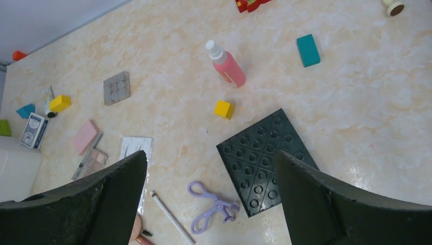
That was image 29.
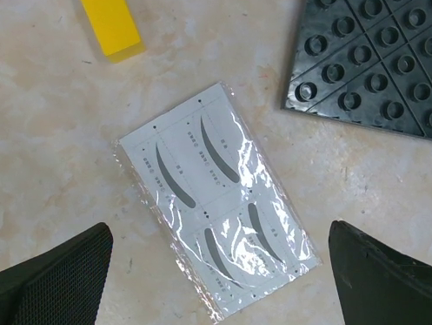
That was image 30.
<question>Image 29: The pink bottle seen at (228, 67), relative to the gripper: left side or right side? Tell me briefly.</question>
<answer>The pink bottle seen at (228, 67)? right.</answer>
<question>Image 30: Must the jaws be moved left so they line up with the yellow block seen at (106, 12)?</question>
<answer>yes</answer>
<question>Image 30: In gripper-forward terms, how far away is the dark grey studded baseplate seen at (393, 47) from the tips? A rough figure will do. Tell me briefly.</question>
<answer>160 mm from the fingertips.</answer>
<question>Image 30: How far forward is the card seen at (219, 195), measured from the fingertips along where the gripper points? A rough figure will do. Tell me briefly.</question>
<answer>Roughly 85 mm.</answer>
